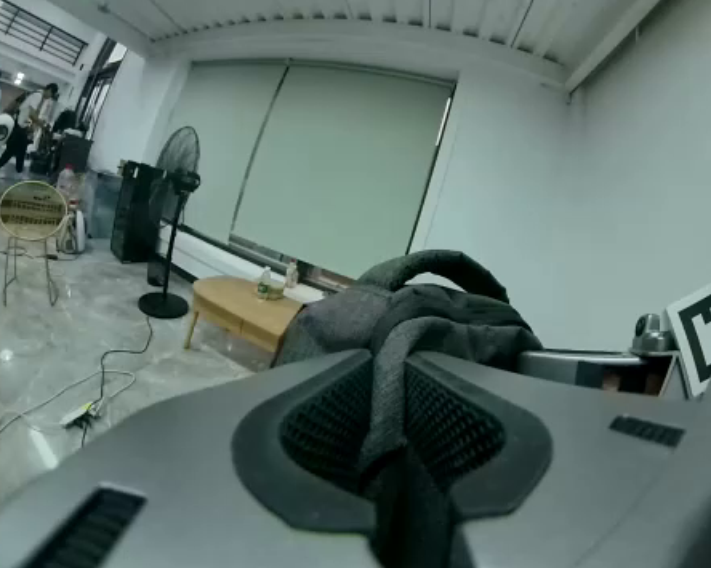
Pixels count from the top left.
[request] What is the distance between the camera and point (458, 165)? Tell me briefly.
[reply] I'd say 181 centimeters.
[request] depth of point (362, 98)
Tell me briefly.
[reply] It's roughly 209 centimeters from the lens.
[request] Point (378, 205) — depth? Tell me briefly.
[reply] Close to 227 centimeters.
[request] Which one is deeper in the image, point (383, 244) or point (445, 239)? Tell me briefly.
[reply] Point (383, 244) is the more distant one.
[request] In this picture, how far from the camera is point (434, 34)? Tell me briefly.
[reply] Close to 147 centimeters.
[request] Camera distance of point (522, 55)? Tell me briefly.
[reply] Roughly 130 centimeters from the viewpoint.
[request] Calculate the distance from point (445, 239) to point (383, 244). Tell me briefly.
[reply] Roughly 62 centimeters.
